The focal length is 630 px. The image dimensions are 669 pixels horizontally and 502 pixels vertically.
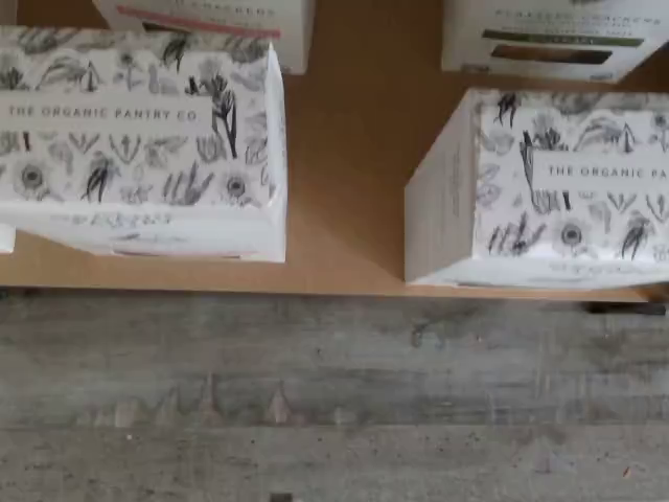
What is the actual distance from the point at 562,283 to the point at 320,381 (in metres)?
0.209

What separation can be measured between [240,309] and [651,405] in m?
0.320

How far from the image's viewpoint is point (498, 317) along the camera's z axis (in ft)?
1.588

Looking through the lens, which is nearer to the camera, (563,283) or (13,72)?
(13,72)

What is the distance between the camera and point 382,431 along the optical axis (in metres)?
0.466

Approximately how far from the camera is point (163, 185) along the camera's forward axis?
225mm

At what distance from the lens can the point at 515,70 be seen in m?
0.415

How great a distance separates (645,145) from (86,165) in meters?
0.201

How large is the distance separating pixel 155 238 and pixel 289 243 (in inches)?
5.06

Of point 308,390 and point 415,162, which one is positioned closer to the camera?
point 415,162

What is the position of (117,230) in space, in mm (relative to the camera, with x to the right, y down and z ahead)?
(-95, -13, 267)

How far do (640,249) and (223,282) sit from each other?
10.06 inches

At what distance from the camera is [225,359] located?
466mm

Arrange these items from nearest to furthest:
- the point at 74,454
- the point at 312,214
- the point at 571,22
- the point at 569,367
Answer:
the point at 571,22
the point at 312,214
the point at 74,454
the point at 569,367

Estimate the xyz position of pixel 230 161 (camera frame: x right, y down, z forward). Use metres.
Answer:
(-0.040, -0.036, 0.225)

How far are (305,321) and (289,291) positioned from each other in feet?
0.234

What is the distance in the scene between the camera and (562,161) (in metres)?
0.230

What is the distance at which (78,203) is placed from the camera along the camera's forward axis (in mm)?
225

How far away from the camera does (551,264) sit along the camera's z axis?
9.62 inches

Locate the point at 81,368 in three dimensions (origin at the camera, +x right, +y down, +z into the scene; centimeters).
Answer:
(-19.0, 7.7, 45.9)

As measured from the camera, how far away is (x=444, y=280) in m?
0.354

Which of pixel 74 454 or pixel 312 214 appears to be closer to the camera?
pixel 312 214

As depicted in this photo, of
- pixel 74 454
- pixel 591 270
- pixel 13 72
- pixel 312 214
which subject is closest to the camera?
pixel 13 72
